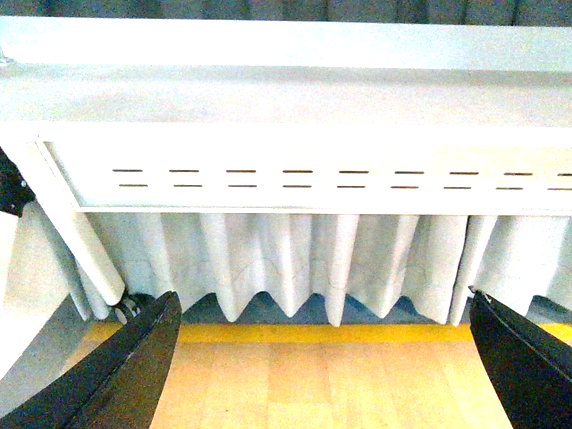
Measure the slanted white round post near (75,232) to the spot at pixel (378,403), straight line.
They're about 24.8 inches apart.
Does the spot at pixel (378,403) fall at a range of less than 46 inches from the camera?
Yes.
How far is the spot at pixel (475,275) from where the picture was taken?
The spot at pixel (475,275) sits about 29.6 inches away.
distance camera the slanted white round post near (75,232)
Estimated at 23.2 inches.
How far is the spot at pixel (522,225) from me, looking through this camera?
Roughly 27.0 inches.
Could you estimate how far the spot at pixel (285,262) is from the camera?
Maybe 29.6 inches.
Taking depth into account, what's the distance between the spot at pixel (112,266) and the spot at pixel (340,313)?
My estimate is 20.0 inches.
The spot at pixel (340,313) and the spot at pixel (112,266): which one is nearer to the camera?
Going with the spot at pixel (112,266).
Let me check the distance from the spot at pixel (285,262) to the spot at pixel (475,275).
They're about 15.9 inches apart.
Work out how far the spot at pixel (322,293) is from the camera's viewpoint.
Maybe 32.6 inches.
